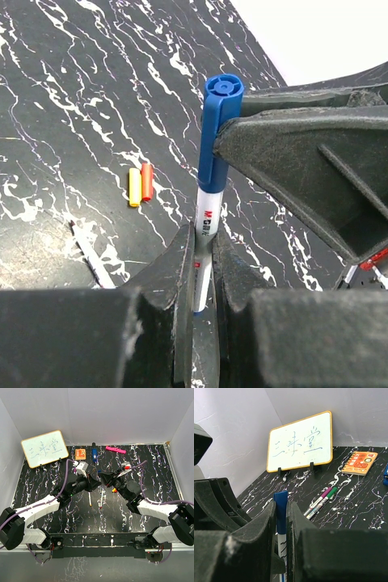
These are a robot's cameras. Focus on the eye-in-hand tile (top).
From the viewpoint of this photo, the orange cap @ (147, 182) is 359mm away.
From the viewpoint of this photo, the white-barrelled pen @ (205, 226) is 137mm away.
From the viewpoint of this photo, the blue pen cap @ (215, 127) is 102mm away.
